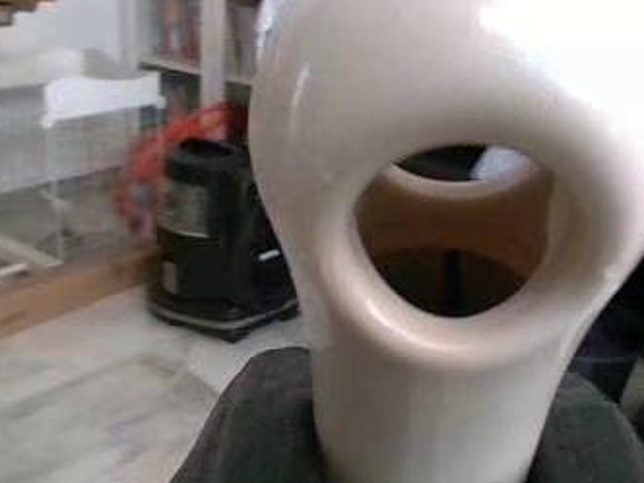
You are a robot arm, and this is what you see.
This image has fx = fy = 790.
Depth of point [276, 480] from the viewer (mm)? 72
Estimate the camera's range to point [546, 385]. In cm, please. 6.3
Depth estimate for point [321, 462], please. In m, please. 0.076
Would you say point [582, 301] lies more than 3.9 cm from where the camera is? yes
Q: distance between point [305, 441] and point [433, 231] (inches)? 1.0
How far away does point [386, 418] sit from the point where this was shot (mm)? 64
